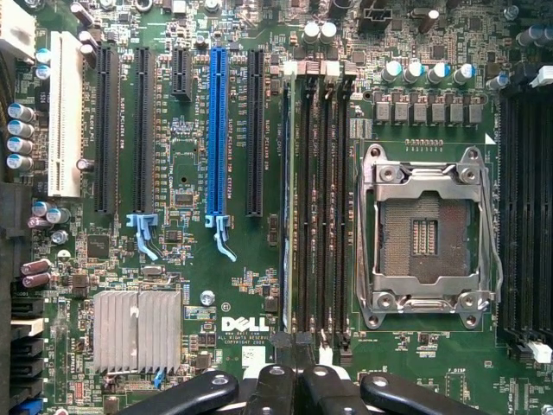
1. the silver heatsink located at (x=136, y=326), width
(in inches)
1.8
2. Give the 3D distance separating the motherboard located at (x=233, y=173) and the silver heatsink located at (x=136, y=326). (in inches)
3.9
